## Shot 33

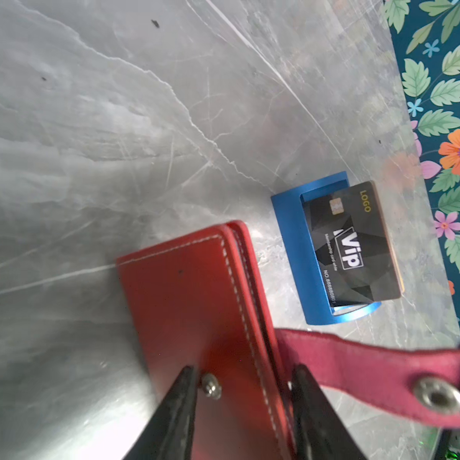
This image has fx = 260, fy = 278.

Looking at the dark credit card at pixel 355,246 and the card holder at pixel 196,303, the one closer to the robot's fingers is the card holder.
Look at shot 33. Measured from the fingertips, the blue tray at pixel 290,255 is 13 centimeters away.
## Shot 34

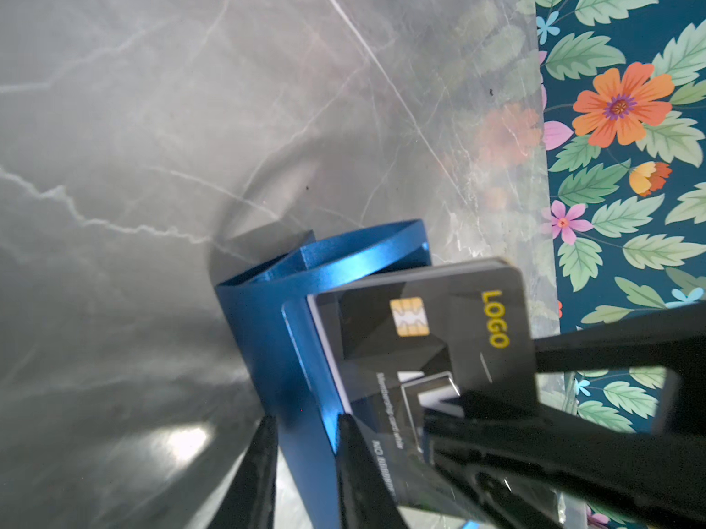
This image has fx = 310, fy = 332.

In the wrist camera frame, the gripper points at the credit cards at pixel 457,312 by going up.
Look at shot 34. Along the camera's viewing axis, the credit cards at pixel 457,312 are 8 centimeters out.
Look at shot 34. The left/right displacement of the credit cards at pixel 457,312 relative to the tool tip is 4 centimeters to the right.
